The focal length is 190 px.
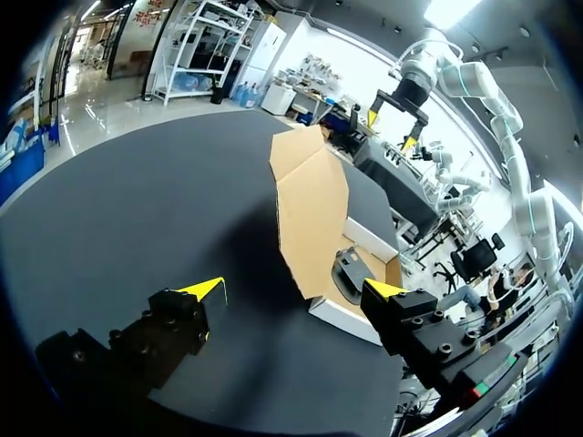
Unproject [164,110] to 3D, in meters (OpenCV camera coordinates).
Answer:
(-1.801, -1.446, 1.957)

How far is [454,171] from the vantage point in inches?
41.63

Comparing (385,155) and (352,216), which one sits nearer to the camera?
(352,216)

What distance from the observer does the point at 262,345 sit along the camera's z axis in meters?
0.17

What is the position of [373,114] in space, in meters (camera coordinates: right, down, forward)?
(0.170, -0.210, 0.341)

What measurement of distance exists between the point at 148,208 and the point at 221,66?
3733 mm

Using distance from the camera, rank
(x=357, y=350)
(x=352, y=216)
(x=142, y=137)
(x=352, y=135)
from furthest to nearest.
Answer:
(x=352, y=135) > (x=352, y=216) > (x=142, y=137) > (x=357, y=350)

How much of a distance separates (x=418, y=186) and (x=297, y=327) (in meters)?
1.76

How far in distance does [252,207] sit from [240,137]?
0.873 ft

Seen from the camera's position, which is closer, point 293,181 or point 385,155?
point 293,181

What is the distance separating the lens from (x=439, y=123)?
3445mm

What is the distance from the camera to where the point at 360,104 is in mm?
3988

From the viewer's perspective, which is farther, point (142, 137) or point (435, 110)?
point (435, 110)

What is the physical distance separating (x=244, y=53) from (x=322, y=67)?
2074 mm

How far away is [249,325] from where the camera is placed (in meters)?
0.18

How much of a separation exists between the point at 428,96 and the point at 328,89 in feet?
15.72

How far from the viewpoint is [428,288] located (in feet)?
6.21

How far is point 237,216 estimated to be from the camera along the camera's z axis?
0.28 m

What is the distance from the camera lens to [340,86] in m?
3.93

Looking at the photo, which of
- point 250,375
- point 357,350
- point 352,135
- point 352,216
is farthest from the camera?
point 352,135

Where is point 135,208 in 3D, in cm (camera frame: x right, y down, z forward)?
(-21.6, -0.8, 19.8)

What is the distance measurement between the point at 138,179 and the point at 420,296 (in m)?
0.36

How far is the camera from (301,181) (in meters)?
0.19
